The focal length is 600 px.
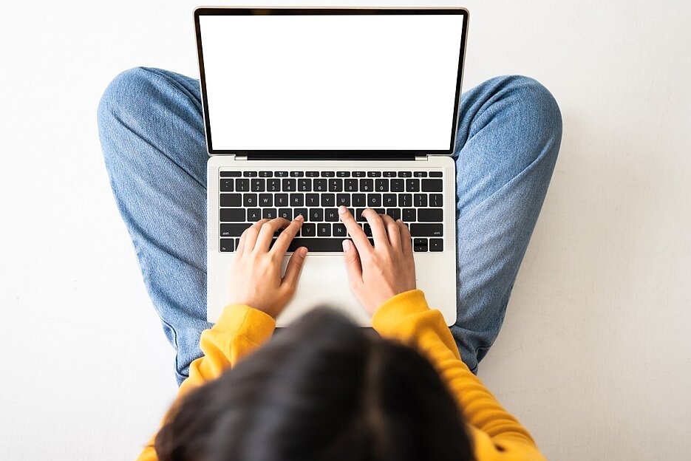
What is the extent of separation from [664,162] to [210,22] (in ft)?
2.48

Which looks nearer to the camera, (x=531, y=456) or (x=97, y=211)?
(x=531, y=456)

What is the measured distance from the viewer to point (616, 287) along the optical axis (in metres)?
0.97

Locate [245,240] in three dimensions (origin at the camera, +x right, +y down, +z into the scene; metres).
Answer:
(-0.13, 0.01, 0.79)

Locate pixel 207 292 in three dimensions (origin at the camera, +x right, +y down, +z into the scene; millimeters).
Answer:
(-190, 85, 816)

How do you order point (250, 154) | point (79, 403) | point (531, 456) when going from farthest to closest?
point (79, 403)
point (250, 154)
point (531, 456)

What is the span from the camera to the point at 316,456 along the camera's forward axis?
0.39 meters

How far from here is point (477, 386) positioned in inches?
27.4

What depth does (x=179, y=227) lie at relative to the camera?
0.81m

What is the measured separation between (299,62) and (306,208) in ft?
0.63

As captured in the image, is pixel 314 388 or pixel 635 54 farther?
pixel 635 54

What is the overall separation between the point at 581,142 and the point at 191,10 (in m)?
0.68

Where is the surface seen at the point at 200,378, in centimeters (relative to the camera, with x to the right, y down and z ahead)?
(-17, 17, 70)

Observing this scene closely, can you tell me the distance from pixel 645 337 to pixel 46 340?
96 centimetres

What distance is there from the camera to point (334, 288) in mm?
806

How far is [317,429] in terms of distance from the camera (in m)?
0.39

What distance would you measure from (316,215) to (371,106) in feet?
0.53

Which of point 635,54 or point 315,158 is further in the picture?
point 635,54

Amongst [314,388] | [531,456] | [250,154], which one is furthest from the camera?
[250,154]

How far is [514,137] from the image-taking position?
0.82m

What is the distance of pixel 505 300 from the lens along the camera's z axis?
90 centimetres

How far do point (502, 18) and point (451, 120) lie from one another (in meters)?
0.34

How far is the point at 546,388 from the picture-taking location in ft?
3.14
